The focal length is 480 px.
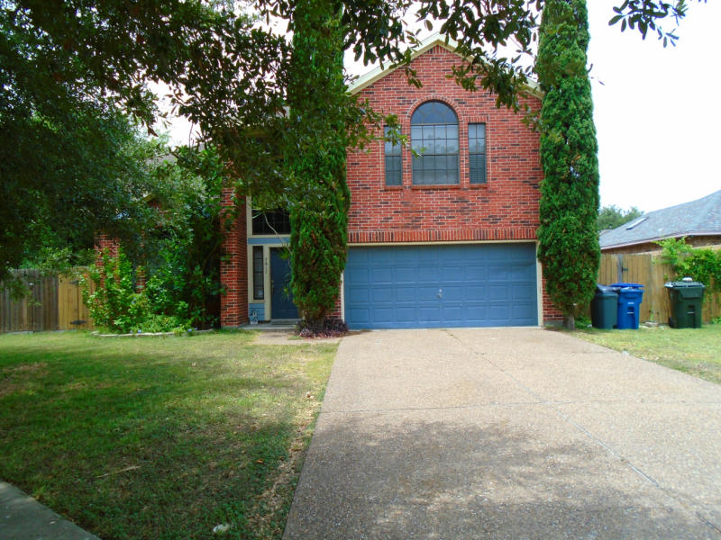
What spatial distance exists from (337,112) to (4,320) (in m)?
13.5

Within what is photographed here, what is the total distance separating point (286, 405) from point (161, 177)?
2851mm

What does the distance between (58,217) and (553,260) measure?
9.61 m

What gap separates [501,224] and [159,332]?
28.2ft

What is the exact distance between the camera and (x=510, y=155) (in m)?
11.6

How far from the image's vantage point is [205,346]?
9586 millimetres

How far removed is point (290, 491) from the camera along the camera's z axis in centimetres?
320

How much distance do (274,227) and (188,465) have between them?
10.1 metres

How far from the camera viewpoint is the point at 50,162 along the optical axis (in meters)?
4.72

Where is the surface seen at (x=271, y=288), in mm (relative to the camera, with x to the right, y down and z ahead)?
(-2427, 505, 13125)

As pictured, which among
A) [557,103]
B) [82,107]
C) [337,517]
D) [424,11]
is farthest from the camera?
[557,103]

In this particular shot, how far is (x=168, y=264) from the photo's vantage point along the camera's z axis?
38.2 feet

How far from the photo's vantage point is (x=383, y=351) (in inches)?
345

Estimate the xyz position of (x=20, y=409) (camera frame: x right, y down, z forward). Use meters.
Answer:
(-3.72, 1.52, 5.25)

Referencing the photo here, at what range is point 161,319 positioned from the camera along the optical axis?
11.7 metres

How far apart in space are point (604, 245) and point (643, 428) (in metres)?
24.0

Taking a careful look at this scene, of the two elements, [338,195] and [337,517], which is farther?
[338,195]

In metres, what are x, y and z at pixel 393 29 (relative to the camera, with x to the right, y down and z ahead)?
(0.27, -2.01, 4.00)

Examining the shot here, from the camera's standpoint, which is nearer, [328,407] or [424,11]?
[424,11]

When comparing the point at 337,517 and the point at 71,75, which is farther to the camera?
the point at 71,75

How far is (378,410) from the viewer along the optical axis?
5.06 meters

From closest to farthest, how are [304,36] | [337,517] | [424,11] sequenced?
[337,517], [424,11], [304,36]

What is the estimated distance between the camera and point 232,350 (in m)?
8.94
